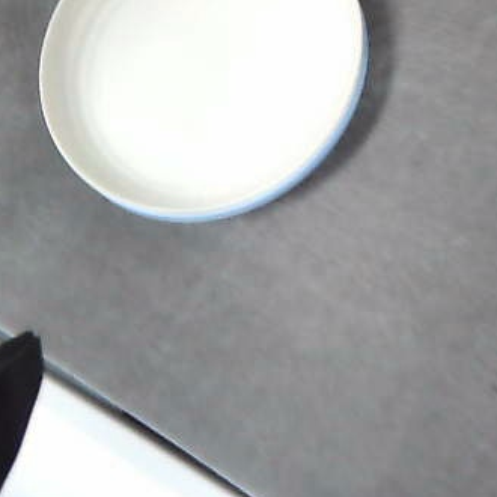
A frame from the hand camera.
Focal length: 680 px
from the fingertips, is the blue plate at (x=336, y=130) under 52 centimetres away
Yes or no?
Yes

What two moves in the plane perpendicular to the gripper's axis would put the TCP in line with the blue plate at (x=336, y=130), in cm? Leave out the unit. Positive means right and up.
(3, -3)

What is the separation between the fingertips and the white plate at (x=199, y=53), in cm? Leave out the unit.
34

